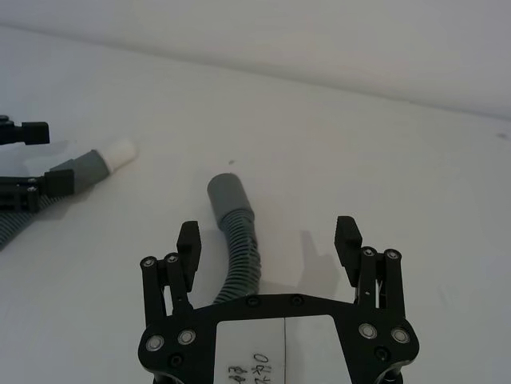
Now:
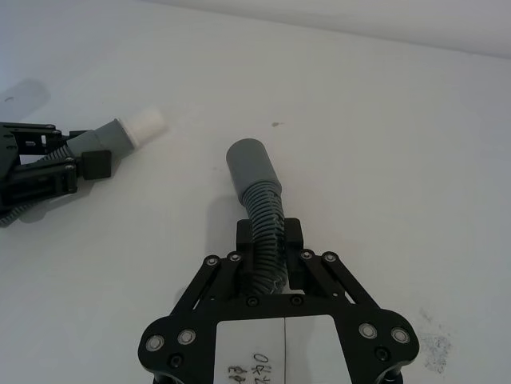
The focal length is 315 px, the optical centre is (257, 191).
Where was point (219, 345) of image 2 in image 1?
on the gripper
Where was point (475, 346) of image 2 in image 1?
hidden
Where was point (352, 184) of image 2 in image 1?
[294, 217]
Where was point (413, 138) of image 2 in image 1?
[348, 177]
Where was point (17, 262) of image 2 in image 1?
out of view
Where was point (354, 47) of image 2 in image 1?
[303, 98]
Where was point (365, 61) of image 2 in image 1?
[311, 110]
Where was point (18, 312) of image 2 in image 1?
out of view
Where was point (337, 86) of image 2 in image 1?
[286, 131]
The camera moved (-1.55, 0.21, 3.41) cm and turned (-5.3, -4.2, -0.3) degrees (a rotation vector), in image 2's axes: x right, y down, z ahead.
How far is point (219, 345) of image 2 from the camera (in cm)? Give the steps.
In image 1: it moves with the camera, so can't triangulate
Depth ≈ 10.0 cm
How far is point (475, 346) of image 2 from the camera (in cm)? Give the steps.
In image 1: hidden, so can't triangulate
Depth ≈ 14.9 cm
